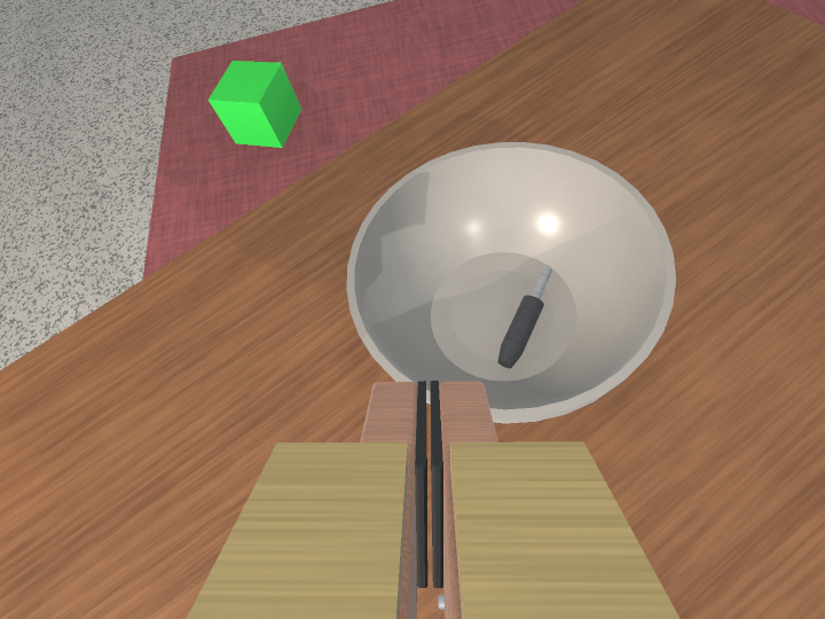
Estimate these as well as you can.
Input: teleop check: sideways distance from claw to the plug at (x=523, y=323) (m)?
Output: 0.039 right
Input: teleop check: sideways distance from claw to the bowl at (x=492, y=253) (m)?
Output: 0.030 right
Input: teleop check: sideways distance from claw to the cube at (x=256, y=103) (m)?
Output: 0.094 left
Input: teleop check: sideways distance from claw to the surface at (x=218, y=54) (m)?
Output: 0.150 left
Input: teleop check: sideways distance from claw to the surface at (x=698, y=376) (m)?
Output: 0.108 right
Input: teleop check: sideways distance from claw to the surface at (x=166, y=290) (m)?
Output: 0.137 left
